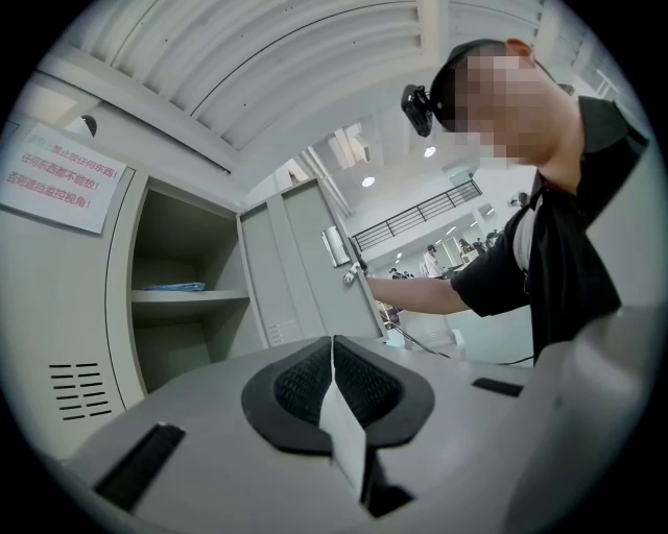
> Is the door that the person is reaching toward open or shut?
The cabinet door is open.
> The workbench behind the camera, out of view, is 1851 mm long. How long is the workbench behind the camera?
The workbench is 1851 mm long.
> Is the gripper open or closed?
Closed, or nearly so.
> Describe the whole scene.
A person in dark clothing, with their face blurred out, stands on the right and reaches an arm toward a grey cabinet on the left. A white sign with red writing is on the cabinet, and behind them is a bright white hall with a railing and some people in the distance.
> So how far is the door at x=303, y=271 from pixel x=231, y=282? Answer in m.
approx. 0.28 m
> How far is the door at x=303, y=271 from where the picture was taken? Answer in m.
approx. 0.35 m
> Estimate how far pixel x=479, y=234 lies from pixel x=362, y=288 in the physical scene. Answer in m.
approx. 7.61 m
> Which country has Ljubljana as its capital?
Ljubljana is the capital of Slovenia.
